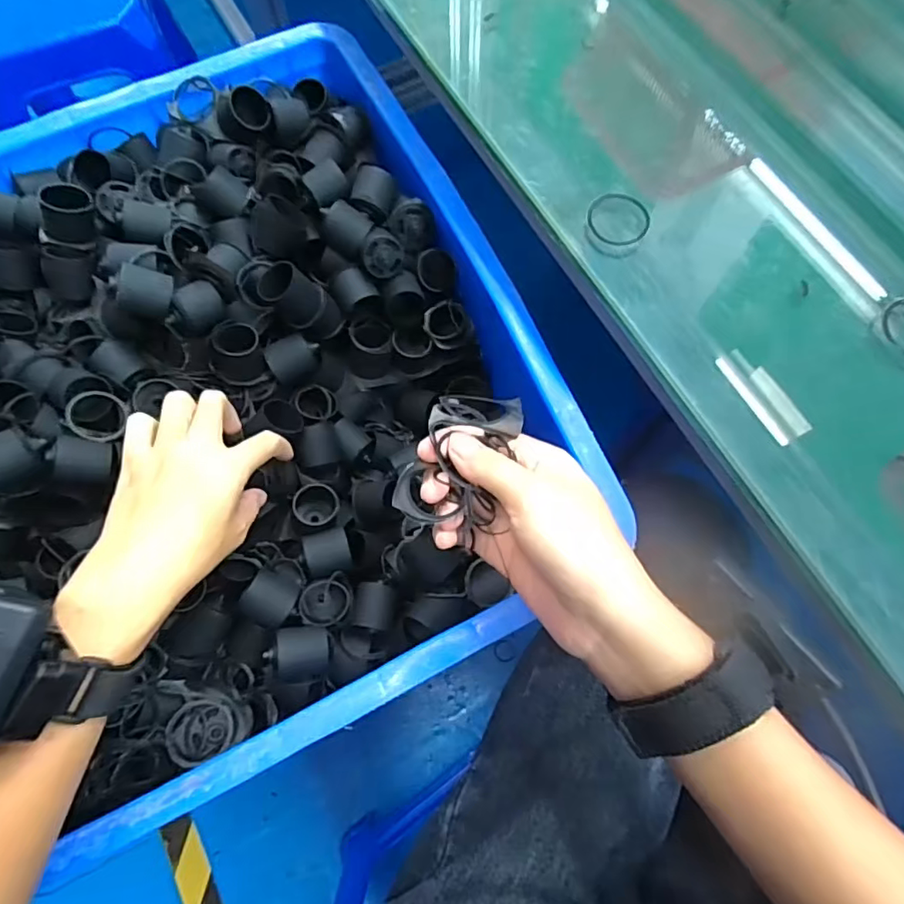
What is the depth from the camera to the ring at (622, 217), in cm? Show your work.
Opposite edges: (585, 220), (651, 220)
Real size across the line of sight ~ 3.7 cm
Size in pixels = 651 - 585 = 66 px
Focal length ~ 560 px
Depth = focal length * real size / size in pixels = 560 * 3.7 / 66 = 31.4 cm
